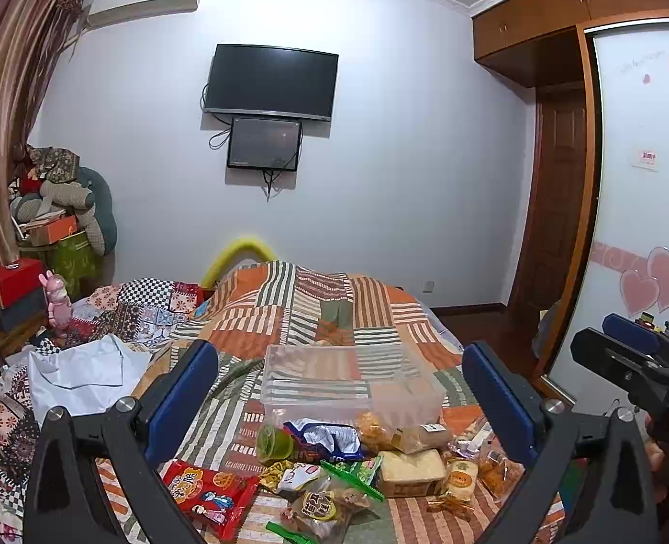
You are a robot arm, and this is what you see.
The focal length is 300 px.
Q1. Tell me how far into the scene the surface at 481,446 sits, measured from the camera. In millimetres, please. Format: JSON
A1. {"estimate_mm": 306}

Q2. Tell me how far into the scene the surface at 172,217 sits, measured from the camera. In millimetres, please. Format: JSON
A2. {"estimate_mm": 1525}

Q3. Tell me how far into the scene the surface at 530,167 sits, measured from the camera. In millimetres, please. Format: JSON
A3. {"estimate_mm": 1938}

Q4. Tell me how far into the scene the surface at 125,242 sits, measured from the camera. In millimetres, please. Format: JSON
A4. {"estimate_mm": 1480}

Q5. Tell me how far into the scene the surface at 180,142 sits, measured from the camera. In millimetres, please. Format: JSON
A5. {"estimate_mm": 1404}

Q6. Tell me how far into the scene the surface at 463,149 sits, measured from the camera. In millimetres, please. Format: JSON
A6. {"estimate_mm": 1820}

